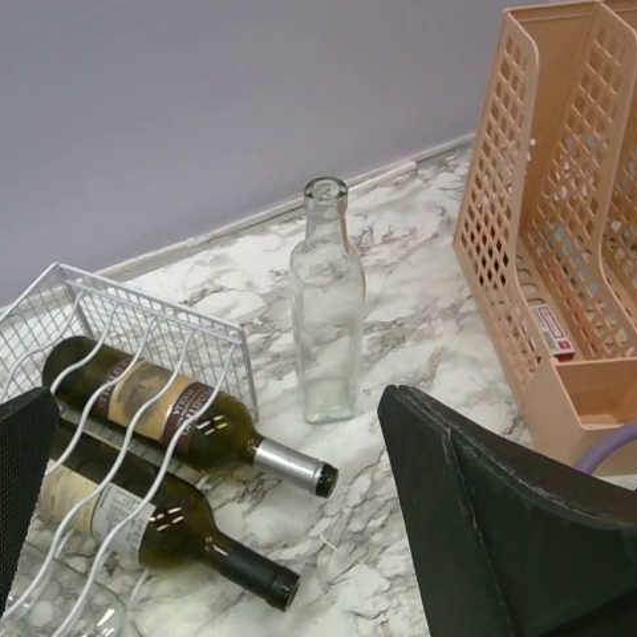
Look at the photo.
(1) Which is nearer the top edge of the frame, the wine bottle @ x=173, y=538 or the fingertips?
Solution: the fingertips
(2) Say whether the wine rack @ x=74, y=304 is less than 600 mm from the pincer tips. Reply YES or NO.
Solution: YES
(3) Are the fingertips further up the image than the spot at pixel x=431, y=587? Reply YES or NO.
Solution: YES
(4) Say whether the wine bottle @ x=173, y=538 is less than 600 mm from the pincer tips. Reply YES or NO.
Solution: YES
